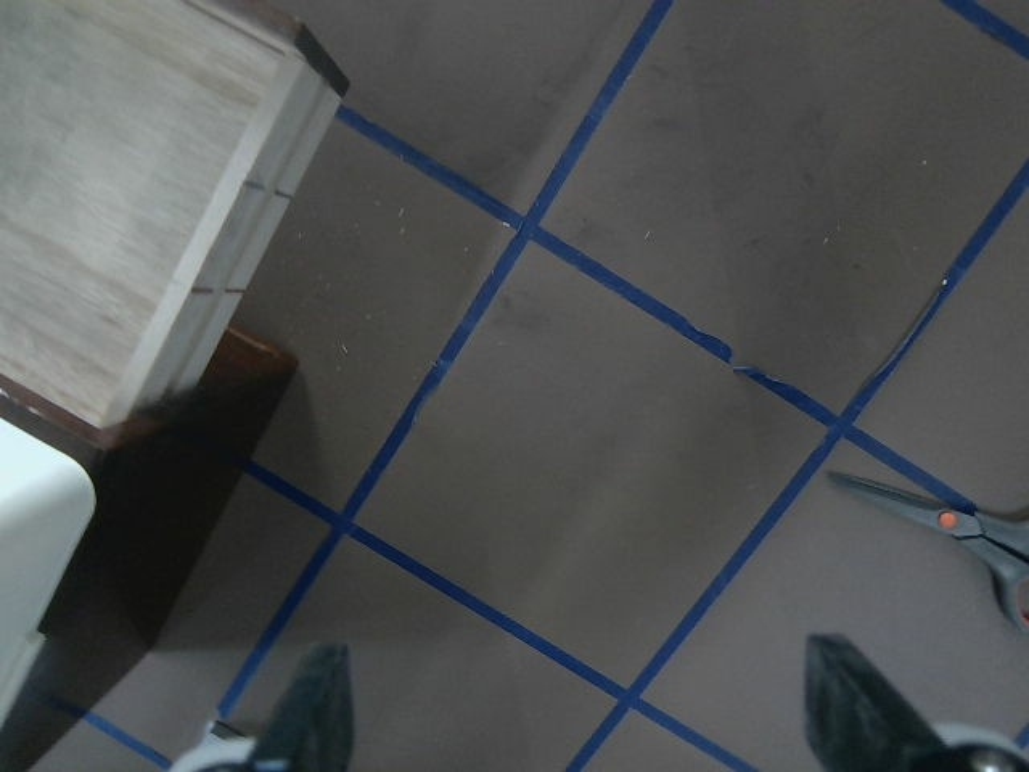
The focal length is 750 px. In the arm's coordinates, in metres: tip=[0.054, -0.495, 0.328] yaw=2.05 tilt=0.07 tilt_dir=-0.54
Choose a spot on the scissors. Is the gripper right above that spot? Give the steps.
Scissors: pixel (999, 539)
Spot straight below the gripper: (569, 405)
Offset right in the image ≈ 0.274 m
Offset up in the image ≈ -0.089 m
Image right, in the arm's axes = (cos(yaw), sin(yaw)) = (cos(2.05), sin(2.05)) = (-0.461, 0.887)
Image up, in the arm's axes = (-sin(yaw), cos(yaw)) = (-0.887, -0.461)
Move = offset right × image right + offset up × image up = 0.274 × (-0.461, 0.887) + (-0.089) × (-0.887, -0.461) = (-0.047, 0.284) m
Goal = tip + move = (0.054, -0.495) + (-0.047, 0.284) = (0.007, -0.211) m
Length of the move = √((-0.047)² + 0.284²) = 0.288 m
Lined up (within 0.02 m)? 0.288 ≥ 0.02, so no
